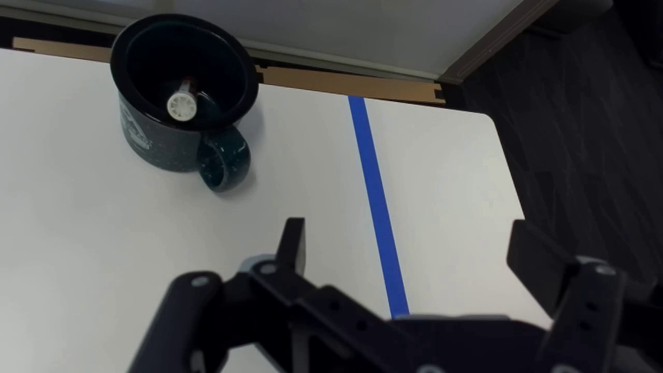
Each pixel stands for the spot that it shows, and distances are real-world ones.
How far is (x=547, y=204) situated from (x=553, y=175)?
0.681 ft

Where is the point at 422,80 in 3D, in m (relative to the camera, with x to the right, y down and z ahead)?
(0.425, -0.519, 1.813)

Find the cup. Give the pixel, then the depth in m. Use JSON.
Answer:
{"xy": [161, 147], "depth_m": 0.301}

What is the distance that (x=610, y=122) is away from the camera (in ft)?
8.12

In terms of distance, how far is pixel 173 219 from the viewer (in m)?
0.33

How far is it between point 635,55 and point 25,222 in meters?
4.05

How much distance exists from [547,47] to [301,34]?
6.128ft

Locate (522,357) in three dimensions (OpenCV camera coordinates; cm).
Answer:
(4.1, 3.7, 8.3)

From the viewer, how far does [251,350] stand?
32.2 cm

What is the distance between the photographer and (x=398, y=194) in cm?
45.5

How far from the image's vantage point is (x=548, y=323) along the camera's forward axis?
19.18 inches

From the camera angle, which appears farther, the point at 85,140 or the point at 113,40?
the point at 113,40

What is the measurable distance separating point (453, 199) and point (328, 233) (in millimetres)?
191

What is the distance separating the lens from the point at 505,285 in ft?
1.57

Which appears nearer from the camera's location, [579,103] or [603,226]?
[603,226]

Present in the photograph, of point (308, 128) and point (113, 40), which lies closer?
point (308, 128)

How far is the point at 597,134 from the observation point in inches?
92.11

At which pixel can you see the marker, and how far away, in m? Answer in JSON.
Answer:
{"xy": [182, 105], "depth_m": 0.259}
